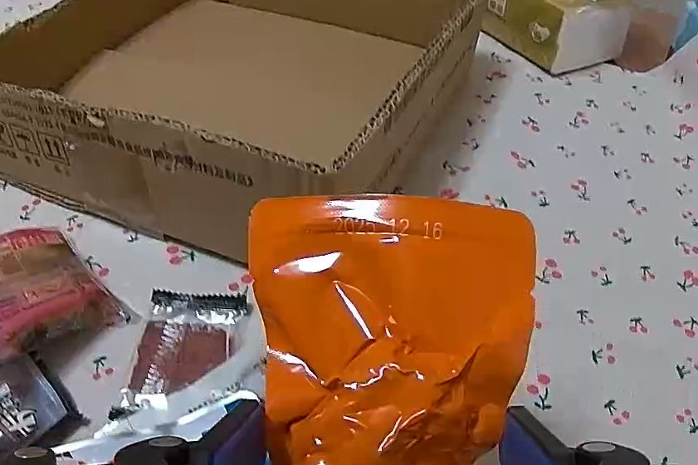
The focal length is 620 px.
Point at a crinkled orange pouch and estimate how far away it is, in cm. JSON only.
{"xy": [397, 308], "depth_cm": 13.6}
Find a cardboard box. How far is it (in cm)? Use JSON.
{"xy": [218, 76], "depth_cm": 39.8}
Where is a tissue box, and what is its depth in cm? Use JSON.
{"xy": [536, 12], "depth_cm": 43.4}
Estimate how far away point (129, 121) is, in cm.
25.4
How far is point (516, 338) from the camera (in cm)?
13.5
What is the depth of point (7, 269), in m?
0.25
